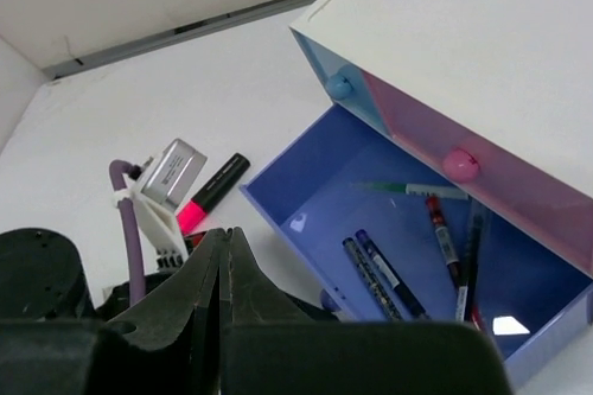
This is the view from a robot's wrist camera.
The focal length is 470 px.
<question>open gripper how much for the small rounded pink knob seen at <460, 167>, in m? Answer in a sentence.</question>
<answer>The width of the small rounded pink knob seen at <460, 167> is 0.019 m.</answer>
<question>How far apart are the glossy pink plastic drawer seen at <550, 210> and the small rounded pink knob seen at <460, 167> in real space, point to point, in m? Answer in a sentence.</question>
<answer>The distance separating the glossy pink plastic drawer seen at <550, 210> and the small rounded pink knob seen at <460, 167> is roughly 0.049 m.</answer>
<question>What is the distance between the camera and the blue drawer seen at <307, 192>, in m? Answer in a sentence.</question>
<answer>The blue drawer seen at <307, 192> lies at roughly 0.432 m from the camera.</answer>
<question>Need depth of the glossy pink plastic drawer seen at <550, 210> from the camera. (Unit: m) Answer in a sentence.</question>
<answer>The camera is separated from the glossy pink plastic drawer seen at <550, 210> by 0.216 m.</answer>
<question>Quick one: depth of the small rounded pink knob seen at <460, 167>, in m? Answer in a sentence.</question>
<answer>The photo places the small rounded pink knob seen at <460, 167> at a depth of 0.252 m.</answer>
